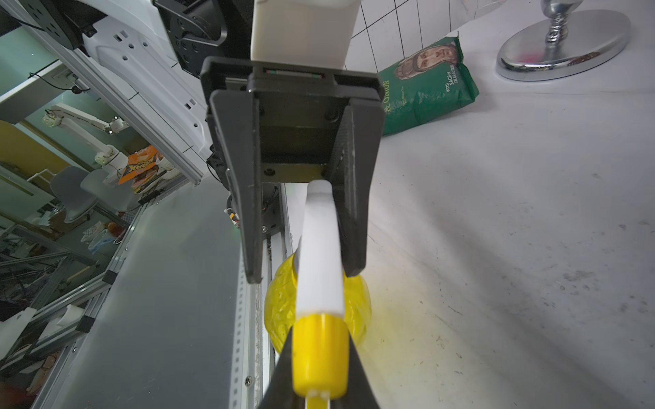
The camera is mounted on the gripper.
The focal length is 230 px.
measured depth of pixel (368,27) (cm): 60.5
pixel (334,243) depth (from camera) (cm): 7.9
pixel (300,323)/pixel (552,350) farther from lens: pixel (552,350)
